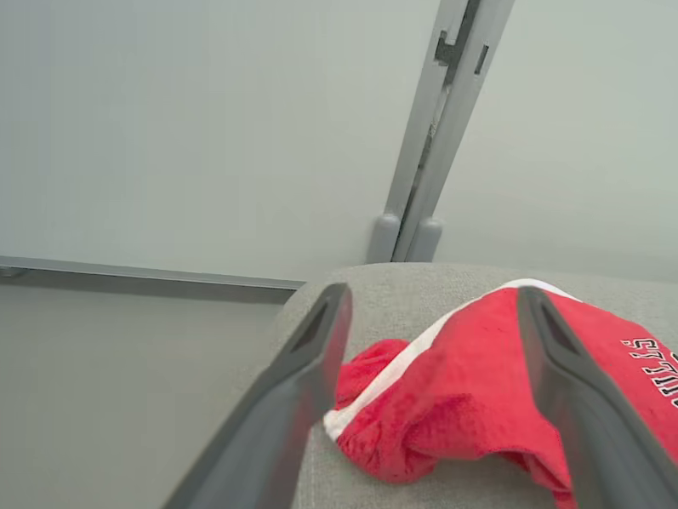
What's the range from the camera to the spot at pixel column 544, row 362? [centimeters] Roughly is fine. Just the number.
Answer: 8
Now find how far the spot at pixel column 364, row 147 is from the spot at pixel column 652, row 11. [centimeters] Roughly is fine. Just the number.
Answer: 41
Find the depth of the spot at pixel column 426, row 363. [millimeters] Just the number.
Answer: 220
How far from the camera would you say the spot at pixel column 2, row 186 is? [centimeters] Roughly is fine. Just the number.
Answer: 61
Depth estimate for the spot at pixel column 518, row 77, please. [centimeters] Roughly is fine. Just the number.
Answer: 52
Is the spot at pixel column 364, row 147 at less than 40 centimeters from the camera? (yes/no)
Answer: No.
